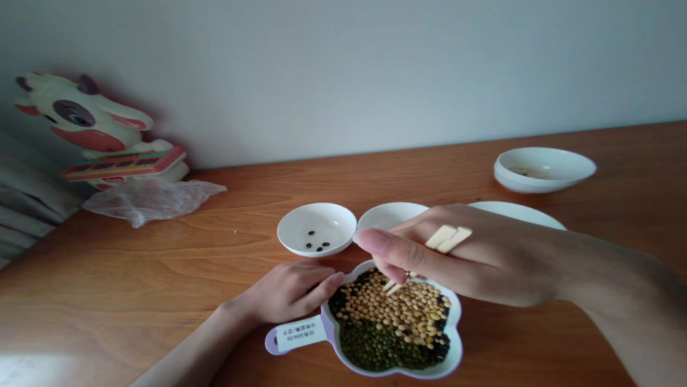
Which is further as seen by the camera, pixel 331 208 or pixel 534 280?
pixel 331 208

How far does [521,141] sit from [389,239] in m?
0.66

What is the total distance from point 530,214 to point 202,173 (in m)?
0.67

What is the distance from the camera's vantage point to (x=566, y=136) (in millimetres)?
612

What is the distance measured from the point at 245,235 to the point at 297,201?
0.432 feet

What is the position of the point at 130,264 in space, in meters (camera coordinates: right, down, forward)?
(-0.380, 0.167, 0.331)

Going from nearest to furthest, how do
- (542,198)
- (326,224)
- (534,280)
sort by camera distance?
1. (534,280)
2. (326,224)
3. (542,198)

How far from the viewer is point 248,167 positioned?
23.54 inches

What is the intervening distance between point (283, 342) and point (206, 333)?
83mm

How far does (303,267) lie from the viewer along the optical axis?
249mm

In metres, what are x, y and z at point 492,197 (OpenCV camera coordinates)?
(0.257, 0.013, 0.411)

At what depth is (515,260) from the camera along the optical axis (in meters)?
0.11

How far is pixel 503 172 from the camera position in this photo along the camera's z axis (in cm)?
39.3

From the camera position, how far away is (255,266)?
31.2 cm

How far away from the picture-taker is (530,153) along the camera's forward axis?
0.41 meters

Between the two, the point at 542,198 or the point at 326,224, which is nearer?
the point at 326,224

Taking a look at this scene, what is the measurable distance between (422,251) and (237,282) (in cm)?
29.7

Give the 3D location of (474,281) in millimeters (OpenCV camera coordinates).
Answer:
(65, 59, 109)

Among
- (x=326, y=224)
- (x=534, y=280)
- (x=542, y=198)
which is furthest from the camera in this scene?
(x=542, y=198)

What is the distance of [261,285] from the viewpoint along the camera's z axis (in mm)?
238

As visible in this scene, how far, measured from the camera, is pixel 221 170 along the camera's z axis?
22.81 inches

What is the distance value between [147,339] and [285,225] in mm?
263
